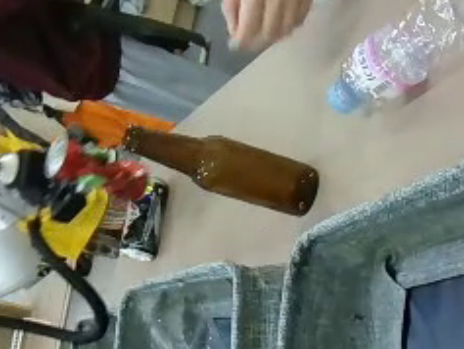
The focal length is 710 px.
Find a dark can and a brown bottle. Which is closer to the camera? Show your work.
Dark can: at (141, 238), depth ~ 110.5 cm
Brown bottle: at (232, 169), depth ~ 66.3 cm
Depths: 66.3 < 110.5
Closer: brown bottle
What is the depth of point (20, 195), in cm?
92.6
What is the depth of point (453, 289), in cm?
47.2
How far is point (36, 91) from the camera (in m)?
2.375
